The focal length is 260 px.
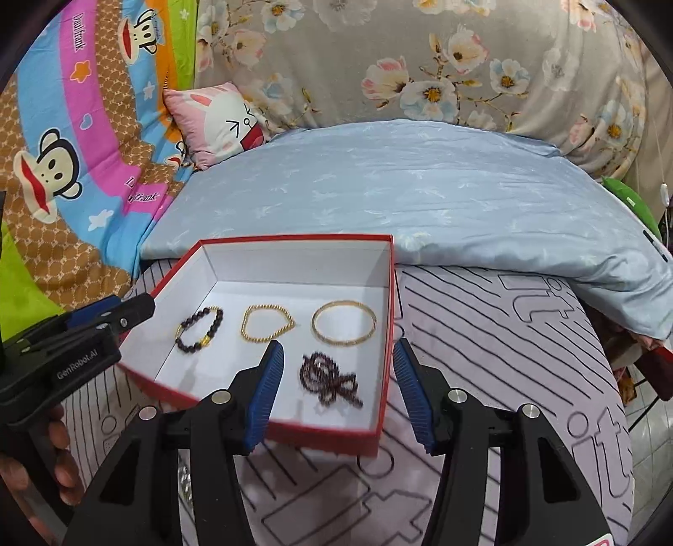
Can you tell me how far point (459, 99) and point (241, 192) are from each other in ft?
2.801

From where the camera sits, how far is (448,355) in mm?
204

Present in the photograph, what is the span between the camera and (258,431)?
75 mm

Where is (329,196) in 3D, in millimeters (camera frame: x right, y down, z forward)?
(-13, -137, 400)

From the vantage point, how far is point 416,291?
26.6 centimetres

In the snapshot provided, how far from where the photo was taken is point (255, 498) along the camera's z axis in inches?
5.05

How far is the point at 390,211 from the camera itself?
343mm

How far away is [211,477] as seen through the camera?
45mm

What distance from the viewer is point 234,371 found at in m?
0.214

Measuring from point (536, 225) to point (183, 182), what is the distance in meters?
0.806

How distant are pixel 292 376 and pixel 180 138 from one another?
2.856 feet

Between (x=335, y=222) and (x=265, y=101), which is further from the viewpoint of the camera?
(x=265, y=101)

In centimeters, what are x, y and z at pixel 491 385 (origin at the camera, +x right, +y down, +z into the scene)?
(12.5, 8.4, 17.4)

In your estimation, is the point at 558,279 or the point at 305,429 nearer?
the point at 305,429

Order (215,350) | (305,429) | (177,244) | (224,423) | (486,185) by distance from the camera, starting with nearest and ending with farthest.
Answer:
(224,423), (305,429), (215,350), (177,244), (486,185)

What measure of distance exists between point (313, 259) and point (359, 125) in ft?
2.645

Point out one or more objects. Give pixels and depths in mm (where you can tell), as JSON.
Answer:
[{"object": "gold bangle", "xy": [343, 322]}, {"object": "grey line-patterned sheet", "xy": [483, 357], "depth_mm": 195}, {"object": "gold bead chain", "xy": [265, 322]}, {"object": "silver chain", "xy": [184, 479]}, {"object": "dark bead bracelet", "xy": [200, 329]}, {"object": "red box", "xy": [294, 239], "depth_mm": 262}]

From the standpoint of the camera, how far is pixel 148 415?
0.199 feet
